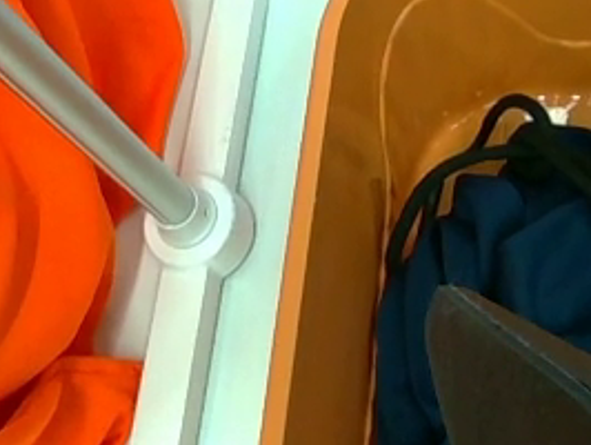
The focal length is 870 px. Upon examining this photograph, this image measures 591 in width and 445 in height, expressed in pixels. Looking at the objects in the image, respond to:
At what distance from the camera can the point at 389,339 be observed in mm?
380

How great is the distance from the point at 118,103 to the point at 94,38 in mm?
43

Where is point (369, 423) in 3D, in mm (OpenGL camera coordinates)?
(31, -87, -384)

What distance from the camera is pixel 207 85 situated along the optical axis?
0.526 meters

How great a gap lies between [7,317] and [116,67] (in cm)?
19.1

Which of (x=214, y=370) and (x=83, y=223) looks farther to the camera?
(x=214, y=370)

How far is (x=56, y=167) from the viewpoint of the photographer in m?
0.424

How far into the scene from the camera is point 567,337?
0.345 m

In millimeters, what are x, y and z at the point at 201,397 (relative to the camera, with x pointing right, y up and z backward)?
(-51, -93, -464)

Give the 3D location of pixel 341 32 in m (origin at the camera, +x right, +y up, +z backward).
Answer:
(0.017, 0.073, -0.339)

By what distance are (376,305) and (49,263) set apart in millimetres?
158

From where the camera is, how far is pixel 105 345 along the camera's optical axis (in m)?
0.490

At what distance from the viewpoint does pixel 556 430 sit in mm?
104

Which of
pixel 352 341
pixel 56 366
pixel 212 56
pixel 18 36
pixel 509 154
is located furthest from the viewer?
pixel 212 56

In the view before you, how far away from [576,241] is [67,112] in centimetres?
21.1

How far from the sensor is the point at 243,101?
523mm

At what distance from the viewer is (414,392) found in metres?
0.364

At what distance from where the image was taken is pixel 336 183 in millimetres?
337

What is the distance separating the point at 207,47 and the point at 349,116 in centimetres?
21.1

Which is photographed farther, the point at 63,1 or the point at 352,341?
the point at 63,1

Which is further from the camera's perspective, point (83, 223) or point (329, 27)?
point (83, 223)

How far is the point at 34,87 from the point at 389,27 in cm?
15.2

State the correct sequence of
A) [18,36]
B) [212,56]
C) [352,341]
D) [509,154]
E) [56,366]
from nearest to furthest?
[18,36] → [352,341] → [509,154] → [56,366] → [212,56]
